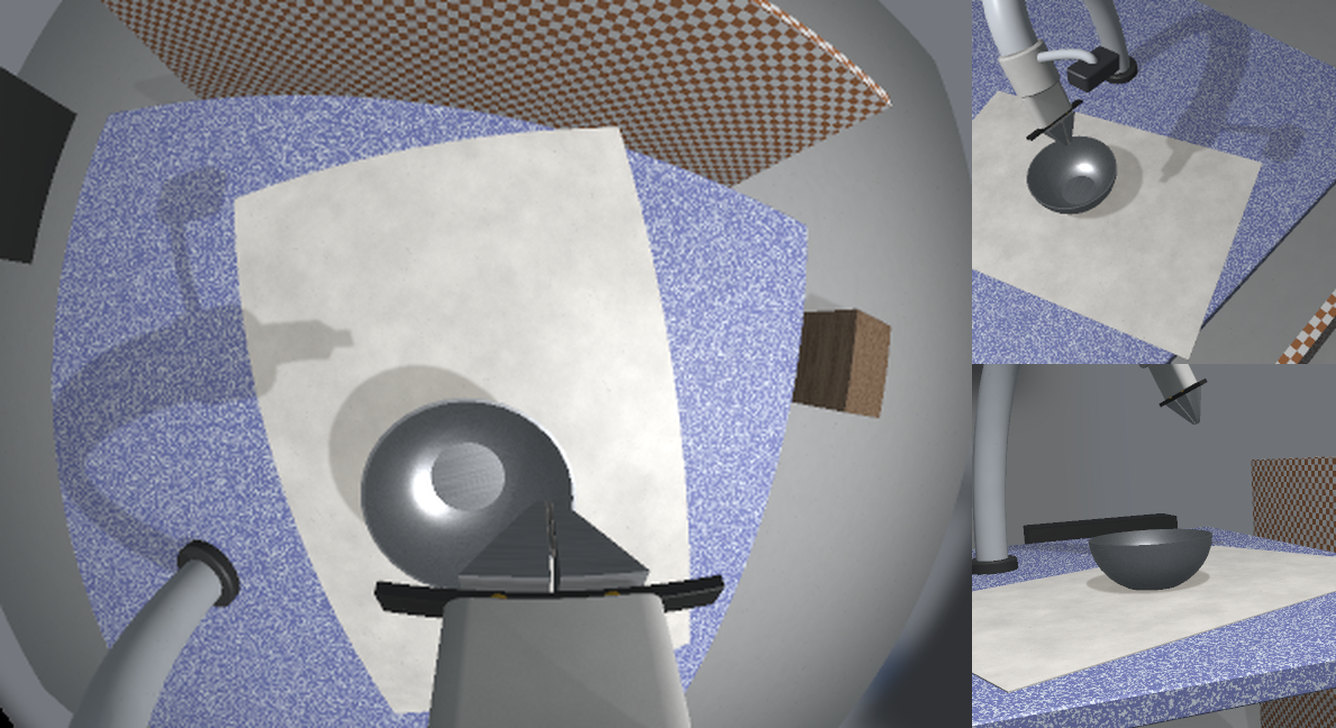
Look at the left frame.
The lateral move that lines the hand up with the bowl seen at (456, 483) is 76 mm left.
Seen from the camera, the bowl seen at (456, 483) lies at a depth of 367 mm.
